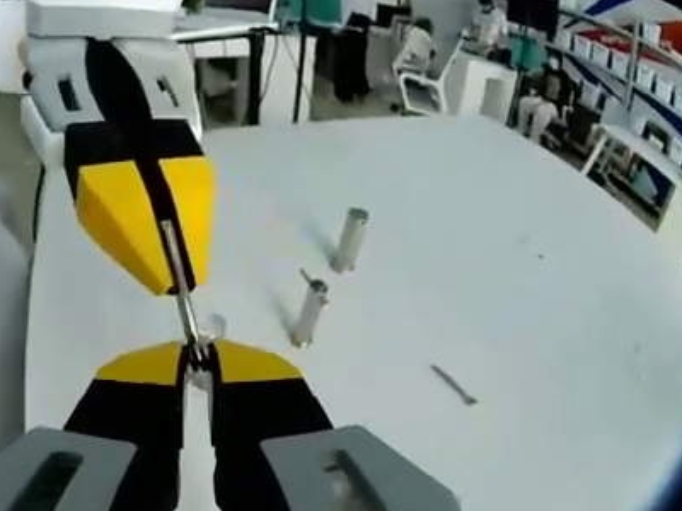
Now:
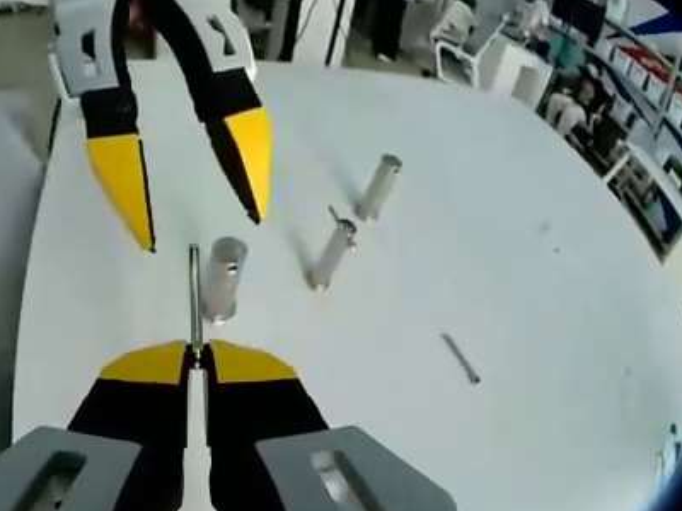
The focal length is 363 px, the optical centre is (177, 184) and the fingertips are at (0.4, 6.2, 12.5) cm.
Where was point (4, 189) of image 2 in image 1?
out of view
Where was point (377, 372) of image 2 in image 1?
[367, 413]
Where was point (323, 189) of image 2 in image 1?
[295, 248]
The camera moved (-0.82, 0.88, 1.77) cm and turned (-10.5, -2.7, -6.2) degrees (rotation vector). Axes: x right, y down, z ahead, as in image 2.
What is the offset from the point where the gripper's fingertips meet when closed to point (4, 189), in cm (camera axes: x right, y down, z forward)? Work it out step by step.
Match in image 1: out of view, so can't triangulate
Depth by eye ≈ 28.3 cm
Right of the camera ≈ -14.7 cm
Down from the camera ≈ 0.5 cm
From the fingertips = (right, down, depth) - fingertips = (-14.7, 0.5, 28.3) - (0.4, 6.2, 12.5) = (-15.1, -5.7, 15.8) cm
If I closed now, would that point be between the fingertips? no
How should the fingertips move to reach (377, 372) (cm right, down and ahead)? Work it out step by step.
Match in image 1: (367, 413)
Lens distortion: too large to triangulate
Depth by eye ≈ 19.0 cm
Right of the camera ≈ 13.2 cm
Down from the camera ≈ 12.5 cm
From the fingertips = (right, down, depth) - fingertips = (13.2, 12.5, 19.0) - (0.4, 6.2, 12.5) = (12.8, 6.3, 6.5) cm
If I closed now, would that point be between the fingertips? no
